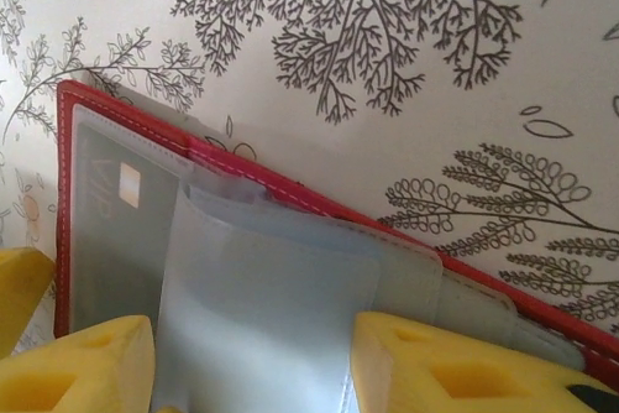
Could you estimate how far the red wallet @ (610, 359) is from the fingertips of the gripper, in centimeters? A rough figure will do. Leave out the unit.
6
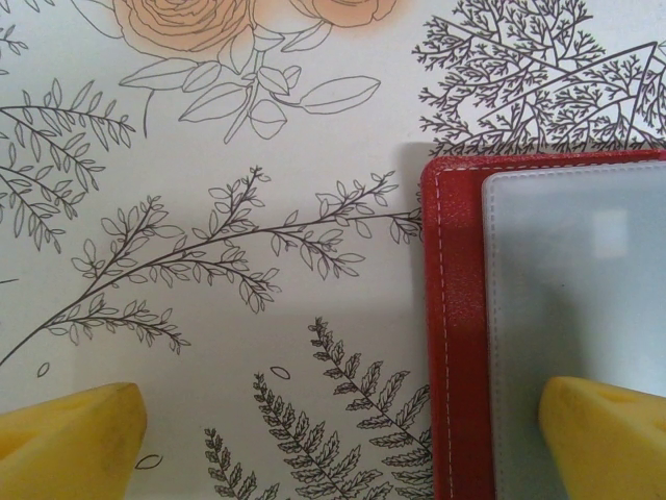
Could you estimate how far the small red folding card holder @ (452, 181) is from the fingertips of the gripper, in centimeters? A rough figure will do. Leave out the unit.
6
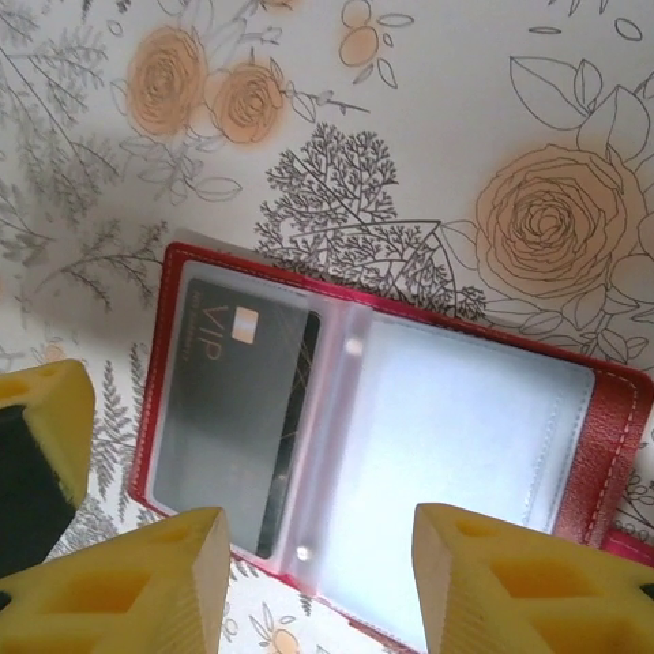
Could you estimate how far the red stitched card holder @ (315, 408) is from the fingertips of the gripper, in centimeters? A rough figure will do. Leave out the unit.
8
